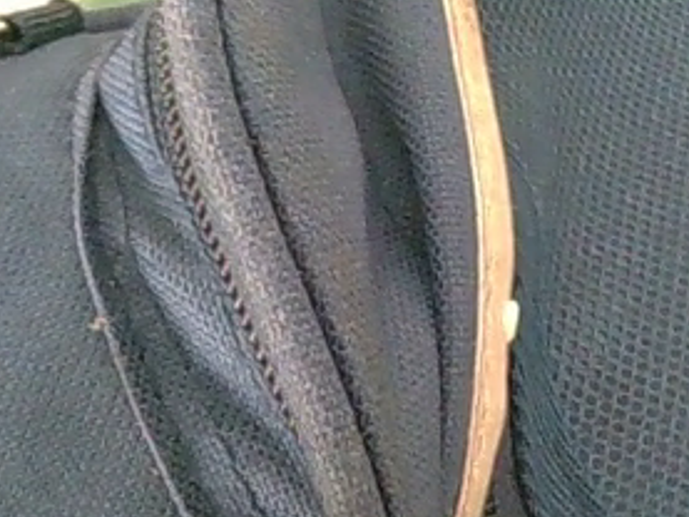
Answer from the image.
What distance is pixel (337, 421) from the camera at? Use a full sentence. From the look of it, pixel (337, 421) is 7.6 centimeters from the camera.
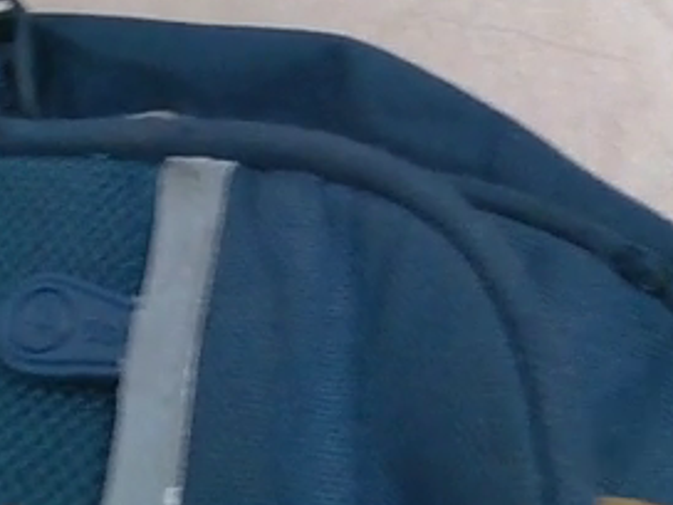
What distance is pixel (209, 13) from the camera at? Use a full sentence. From the look of it, pixel (209, 13) is 25.9 centimeters from the camera.
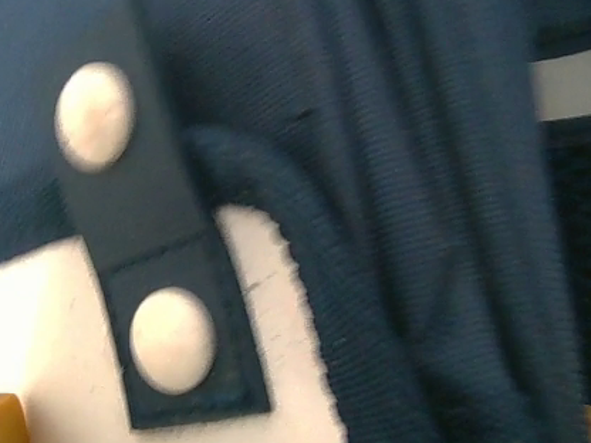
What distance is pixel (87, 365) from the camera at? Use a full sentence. From the look of it, pixel (87, 365) is 9.4 centimeters from the camera.
